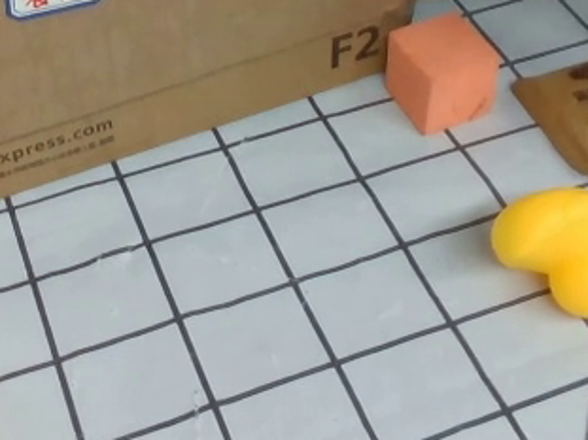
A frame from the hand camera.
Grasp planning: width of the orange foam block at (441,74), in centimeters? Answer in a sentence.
To grasp the orange foam block at (441,74), the gripper must open about 5.0 centimeters.
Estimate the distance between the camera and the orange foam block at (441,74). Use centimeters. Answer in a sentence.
The depth of the orange foam block at (441,74) is 49.9 centimeters.
